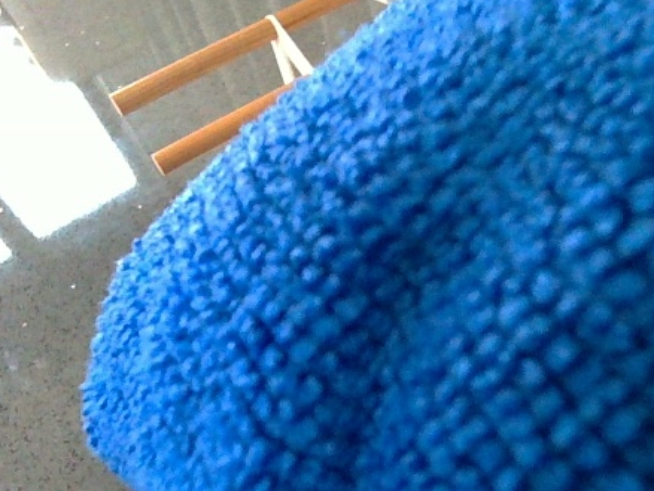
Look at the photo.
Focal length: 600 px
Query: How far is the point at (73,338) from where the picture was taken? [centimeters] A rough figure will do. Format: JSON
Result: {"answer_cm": 45}
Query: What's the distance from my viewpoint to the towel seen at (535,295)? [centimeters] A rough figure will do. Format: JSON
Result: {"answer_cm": 5}
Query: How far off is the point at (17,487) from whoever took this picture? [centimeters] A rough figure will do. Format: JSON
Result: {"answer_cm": 37}
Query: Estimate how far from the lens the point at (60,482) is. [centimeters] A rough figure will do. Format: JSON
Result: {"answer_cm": 36}
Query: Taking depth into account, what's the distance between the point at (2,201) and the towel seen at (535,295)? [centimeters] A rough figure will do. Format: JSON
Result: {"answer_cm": 66}
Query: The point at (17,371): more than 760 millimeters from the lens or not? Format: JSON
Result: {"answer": false}
